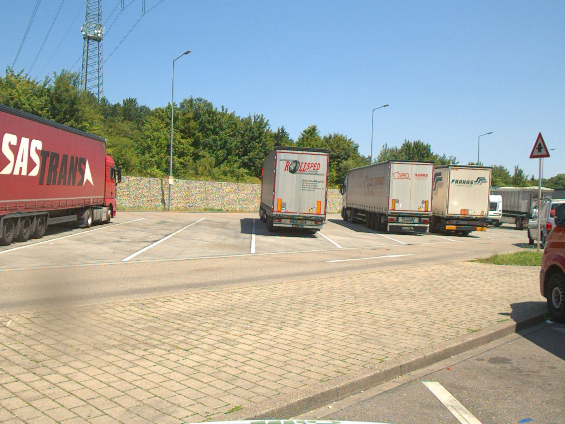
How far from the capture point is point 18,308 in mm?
7834

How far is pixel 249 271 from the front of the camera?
513 inches

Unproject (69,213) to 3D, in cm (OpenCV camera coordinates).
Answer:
(-911, 7, 2412)

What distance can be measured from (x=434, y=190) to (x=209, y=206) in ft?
80.4

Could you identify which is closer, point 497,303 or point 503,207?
point 497,303

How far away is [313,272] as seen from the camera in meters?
13.2

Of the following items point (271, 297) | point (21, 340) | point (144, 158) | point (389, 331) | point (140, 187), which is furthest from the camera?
point (144, 158)

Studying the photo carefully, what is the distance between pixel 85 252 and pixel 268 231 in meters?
13.6

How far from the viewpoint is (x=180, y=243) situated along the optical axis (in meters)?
20.8

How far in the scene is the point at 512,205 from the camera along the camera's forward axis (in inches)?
1907

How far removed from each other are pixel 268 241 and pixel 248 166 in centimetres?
3715

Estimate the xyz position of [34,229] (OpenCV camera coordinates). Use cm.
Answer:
(-849, 56, 1930)

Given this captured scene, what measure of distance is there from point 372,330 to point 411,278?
202 inches

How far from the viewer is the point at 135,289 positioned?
9793 millimetres

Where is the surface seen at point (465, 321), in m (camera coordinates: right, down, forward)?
(2.40, 1.37, 7.56)

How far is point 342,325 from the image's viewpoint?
22.8ft

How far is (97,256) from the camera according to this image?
52.5ft

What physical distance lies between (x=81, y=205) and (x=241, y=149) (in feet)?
116

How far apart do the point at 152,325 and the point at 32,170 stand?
1425 cm

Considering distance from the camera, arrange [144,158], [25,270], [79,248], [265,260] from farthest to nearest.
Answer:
[144,158]
[79,248]
[265,260]
[25,270]

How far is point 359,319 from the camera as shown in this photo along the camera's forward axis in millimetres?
7320

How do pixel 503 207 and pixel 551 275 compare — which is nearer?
pixel 551 275

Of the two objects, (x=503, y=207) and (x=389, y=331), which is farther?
(x=503, y=207)
